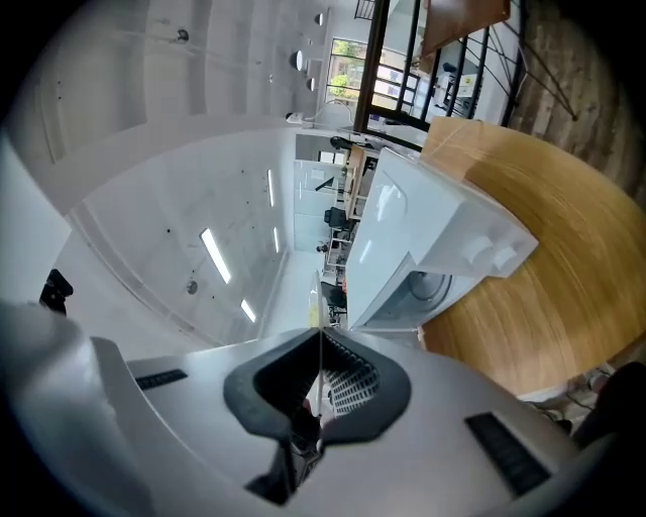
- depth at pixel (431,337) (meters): 0.377
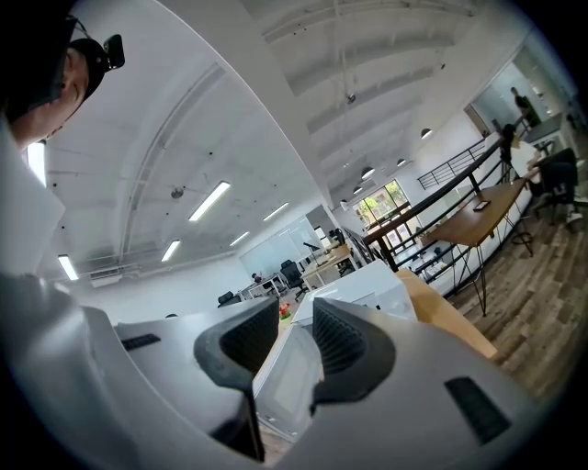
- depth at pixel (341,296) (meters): 0.498
